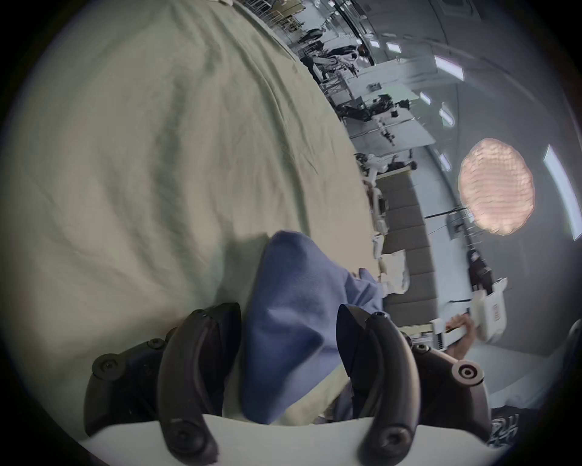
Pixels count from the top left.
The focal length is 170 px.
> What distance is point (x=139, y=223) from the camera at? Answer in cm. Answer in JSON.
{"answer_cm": 6.2}
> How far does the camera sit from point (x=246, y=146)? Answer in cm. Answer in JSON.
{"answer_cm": 13.9}
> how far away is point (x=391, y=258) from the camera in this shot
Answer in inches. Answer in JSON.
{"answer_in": 35.5}
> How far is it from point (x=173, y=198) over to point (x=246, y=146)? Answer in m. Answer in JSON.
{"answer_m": 0.088}
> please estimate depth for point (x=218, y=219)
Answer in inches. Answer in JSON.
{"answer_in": 4.1}
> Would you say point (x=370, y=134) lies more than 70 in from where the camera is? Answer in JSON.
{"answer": true}
